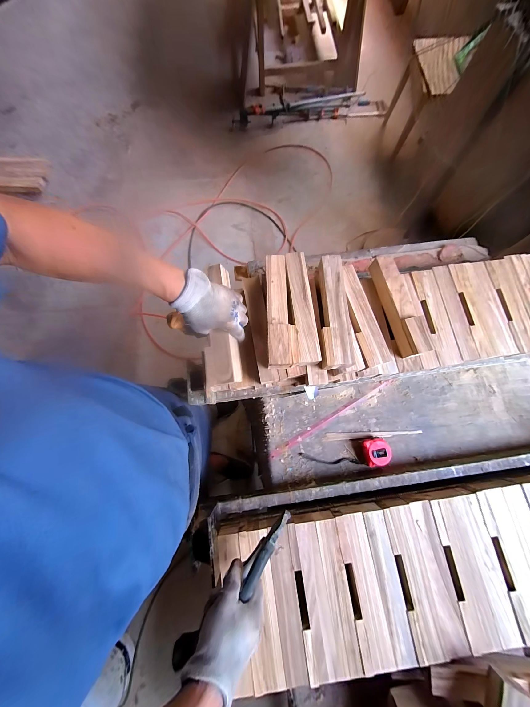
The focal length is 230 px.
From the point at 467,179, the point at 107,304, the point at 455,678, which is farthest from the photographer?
the point at 107,304

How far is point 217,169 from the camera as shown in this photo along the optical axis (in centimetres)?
172.8

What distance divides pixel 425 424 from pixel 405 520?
0.792 feet

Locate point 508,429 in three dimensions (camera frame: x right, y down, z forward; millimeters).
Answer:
(619, 192, 596)

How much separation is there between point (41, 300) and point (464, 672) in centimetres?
221.5

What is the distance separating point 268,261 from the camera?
0.515 m

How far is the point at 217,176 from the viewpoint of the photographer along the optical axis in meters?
1.732

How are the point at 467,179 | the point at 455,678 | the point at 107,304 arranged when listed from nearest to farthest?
the point at 455,678
the point at 467,179
the point at 107,304

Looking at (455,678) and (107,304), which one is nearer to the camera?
(455,678)

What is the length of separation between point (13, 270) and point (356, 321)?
192.2 centimetres

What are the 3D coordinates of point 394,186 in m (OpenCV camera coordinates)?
(0.861, -1.109, 1.559)

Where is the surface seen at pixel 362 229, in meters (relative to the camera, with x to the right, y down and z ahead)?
(0.662, -0.845, 1.598)

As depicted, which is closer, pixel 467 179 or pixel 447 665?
pixel 447 665

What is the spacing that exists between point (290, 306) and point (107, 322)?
1473 mm

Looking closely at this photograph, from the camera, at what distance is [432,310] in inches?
23.03

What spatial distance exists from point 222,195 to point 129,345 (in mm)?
1241

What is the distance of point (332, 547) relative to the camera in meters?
0.463

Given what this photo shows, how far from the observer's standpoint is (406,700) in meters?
0.427

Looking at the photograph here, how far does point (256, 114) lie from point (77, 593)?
8.374 feet

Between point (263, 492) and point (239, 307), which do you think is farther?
point (263, 492)

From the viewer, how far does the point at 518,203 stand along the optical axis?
1058 millimetres

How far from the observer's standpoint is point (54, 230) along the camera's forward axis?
29.9cm

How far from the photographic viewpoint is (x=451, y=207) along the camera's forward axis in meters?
1.236
